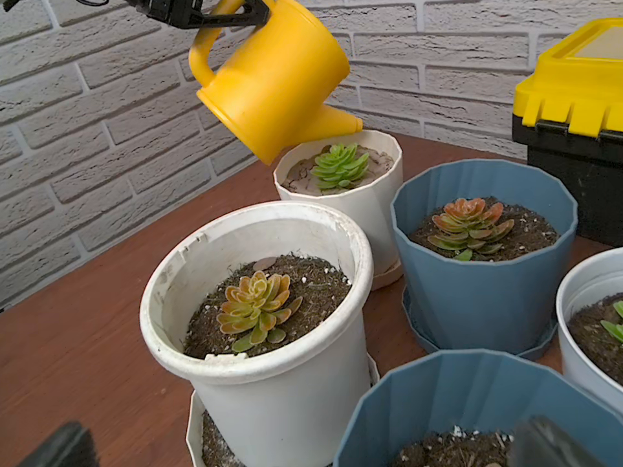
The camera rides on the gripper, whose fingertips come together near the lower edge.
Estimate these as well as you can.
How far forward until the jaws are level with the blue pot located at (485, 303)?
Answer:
Roughly 19 centimetres
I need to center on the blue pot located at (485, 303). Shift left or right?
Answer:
Right
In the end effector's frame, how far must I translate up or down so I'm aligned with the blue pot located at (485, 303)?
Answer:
Down 12 centimetres
